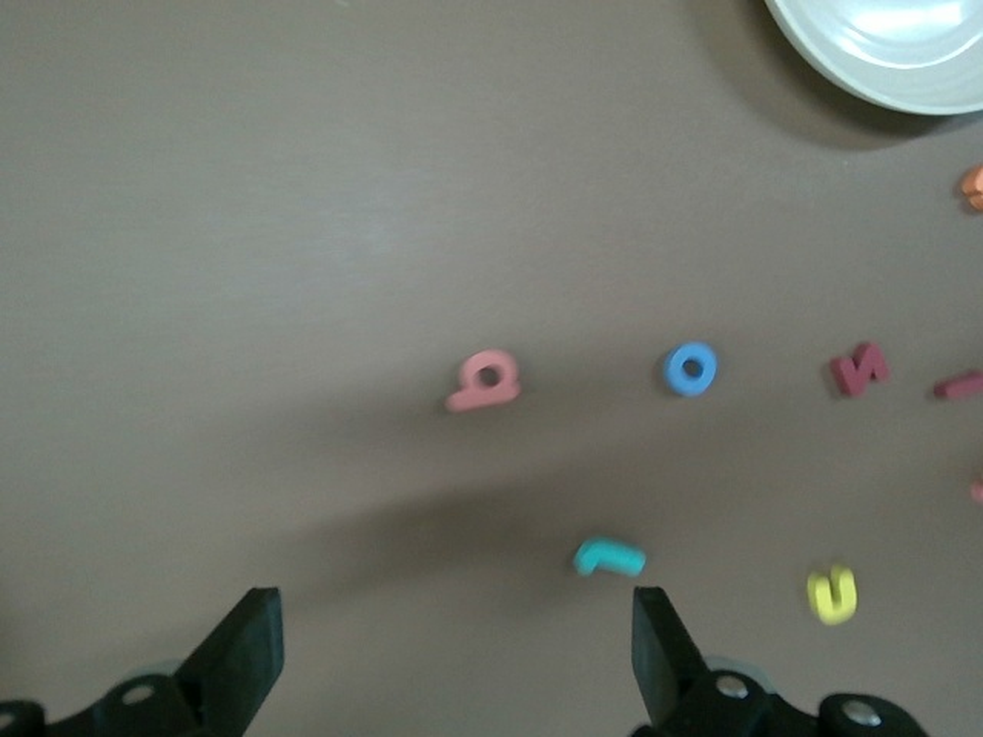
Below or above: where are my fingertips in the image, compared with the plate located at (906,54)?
below
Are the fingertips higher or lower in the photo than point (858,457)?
lower
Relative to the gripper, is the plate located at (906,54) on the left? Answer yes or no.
no
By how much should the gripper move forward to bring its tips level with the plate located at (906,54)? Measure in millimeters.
142
